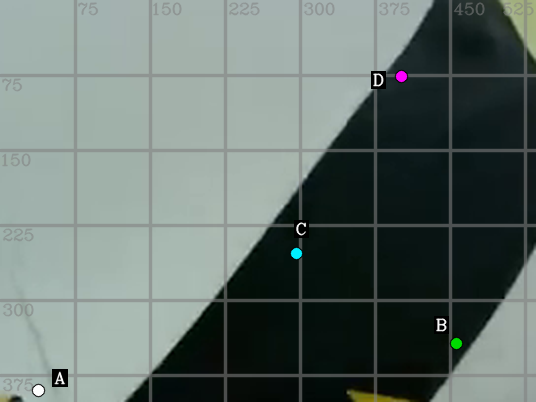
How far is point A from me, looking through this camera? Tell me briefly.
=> 13.7 cm from the camera.
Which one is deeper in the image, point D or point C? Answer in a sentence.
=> Point D lies farther out.
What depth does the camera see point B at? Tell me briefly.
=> Close to 15.7 cm.
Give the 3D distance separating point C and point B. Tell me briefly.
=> ~8.1 cm
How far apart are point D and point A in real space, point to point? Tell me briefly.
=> 25.3 cm
